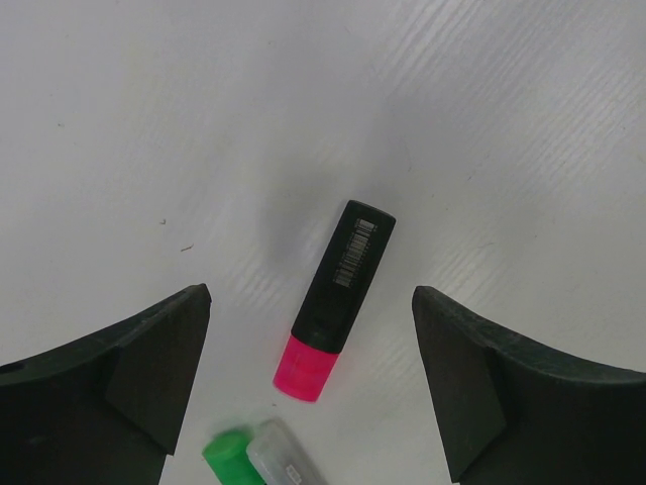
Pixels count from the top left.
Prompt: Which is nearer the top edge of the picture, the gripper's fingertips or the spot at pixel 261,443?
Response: The gripper's fingertips are closer to the top edge than the spot at pixel 261,443.

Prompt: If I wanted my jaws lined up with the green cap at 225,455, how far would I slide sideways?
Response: Estimate: 2.0 inches to the left.

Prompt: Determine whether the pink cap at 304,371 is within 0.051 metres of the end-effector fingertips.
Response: no

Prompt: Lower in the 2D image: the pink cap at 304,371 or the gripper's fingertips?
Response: The pink cap at 304,371 is lower in the 2D image.

